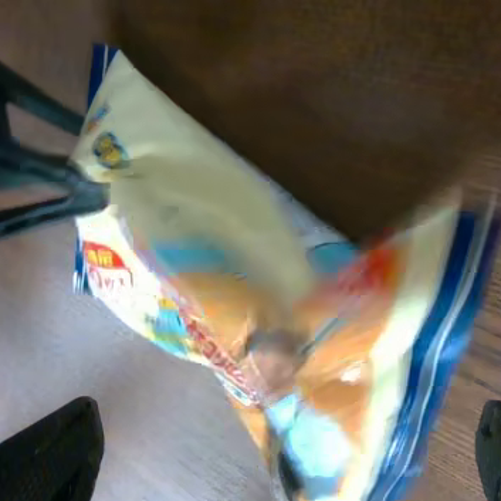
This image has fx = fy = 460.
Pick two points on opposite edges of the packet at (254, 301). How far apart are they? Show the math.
Actual size ~ 17.2 cm
Endpoints: (79, 231), (449, 379)
Apparent size = sqrt((449 - 79)**2 + (379 - 231)**2) = 399 px
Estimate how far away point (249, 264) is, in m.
0.18
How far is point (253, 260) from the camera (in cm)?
17.9
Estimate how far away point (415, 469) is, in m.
0.19
